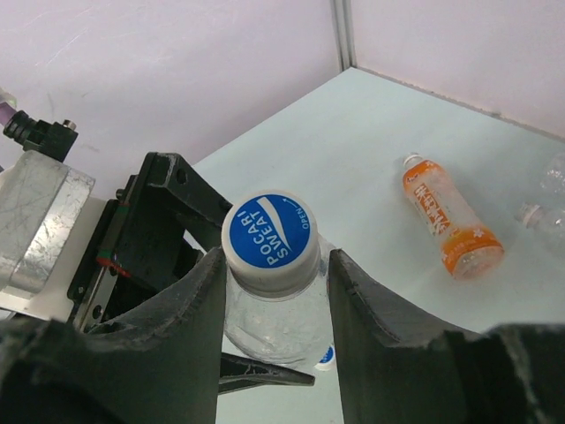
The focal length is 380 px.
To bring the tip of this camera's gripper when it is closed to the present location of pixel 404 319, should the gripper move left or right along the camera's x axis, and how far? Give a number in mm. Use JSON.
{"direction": "right", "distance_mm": 28}

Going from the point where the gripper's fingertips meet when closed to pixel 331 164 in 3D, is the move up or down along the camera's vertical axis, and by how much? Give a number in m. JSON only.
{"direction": "up", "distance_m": 0.102}

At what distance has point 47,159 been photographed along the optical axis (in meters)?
0.127

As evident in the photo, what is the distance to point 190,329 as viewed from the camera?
8.8 cm

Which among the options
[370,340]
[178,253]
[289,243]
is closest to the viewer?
[370,340]

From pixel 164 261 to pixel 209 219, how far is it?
0.032m

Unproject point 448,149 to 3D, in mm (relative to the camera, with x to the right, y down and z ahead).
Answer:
(281, -105, 643)

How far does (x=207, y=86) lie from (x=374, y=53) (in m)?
0.382

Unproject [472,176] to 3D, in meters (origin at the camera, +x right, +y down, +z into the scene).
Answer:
(0.296, -0.056, 0.590)

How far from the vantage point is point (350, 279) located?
0.359ft

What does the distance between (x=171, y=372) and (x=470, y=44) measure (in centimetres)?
74.7

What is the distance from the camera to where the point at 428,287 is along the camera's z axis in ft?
1.578

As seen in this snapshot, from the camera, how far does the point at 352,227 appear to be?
574 millimetres

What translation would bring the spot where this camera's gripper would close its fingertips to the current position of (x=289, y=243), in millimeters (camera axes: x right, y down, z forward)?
(3, -9, -42)

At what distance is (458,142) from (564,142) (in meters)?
0.152

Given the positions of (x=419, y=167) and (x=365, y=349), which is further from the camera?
(x=419, y=167)

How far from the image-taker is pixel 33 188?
0.408 feet

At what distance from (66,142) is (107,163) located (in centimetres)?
64.9

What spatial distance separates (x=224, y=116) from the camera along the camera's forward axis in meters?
0.818

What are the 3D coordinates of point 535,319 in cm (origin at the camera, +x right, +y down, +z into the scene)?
(28.5, 12.1, 42.5)

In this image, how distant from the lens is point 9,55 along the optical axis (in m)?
0.555

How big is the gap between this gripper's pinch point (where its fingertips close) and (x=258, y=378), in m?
0.080

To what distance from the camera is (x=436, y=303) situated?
46.4cm

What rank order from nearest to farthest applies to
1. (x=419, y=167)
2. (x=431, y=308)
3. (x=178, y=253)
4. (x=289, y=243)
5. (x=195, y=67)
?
(x=289, y=243), (x=178, y=253), (x=431, y=308), (x=419, y=167), (x=195, y=67)

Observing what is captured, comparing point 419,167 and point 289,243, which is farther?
point 419,167

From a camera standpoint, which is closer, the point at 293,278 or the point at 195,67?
the point at 293,278

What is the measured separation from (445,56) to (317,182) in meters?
0.343
